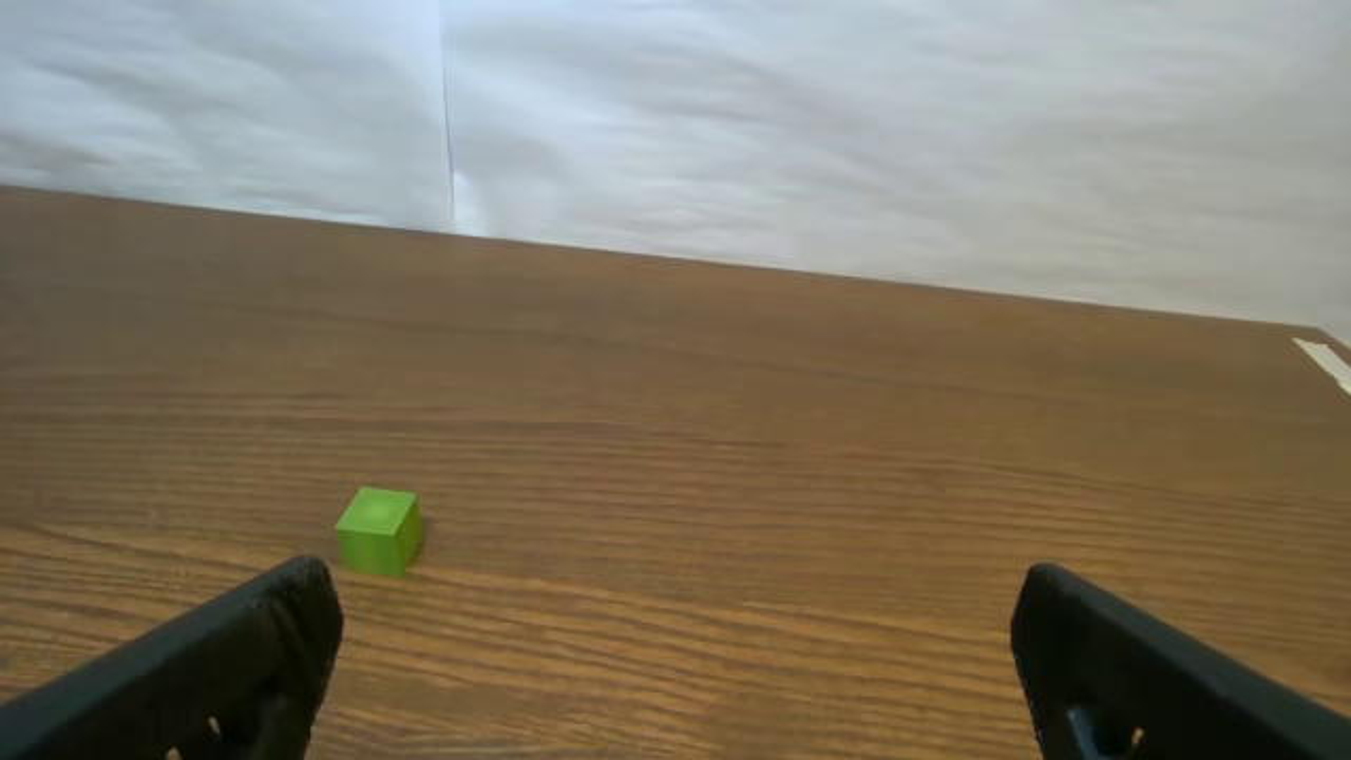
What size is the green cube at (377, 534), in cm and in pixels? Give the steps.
Physical size ~ 3.7 cm
Opposite edges: (377, 488), (377, 573)
Apparent size = 573 - 488 = 85 px
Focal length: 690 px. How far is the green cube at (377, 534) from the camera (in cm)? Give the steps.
Distance from the camera = focal length * physical size / apparent size = 690 * 3.7 / 85 = 30.0 cm
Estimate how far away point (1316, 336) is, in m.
0.607
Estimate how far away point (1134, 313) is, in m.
0.609
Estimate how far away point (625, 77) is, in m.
0.545
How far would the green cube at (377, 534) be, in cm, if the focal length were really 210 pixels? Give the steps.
Distance from the camera = focal length * physical size / apparent size = 210 * 3.7 / 85 = 9.1 cm
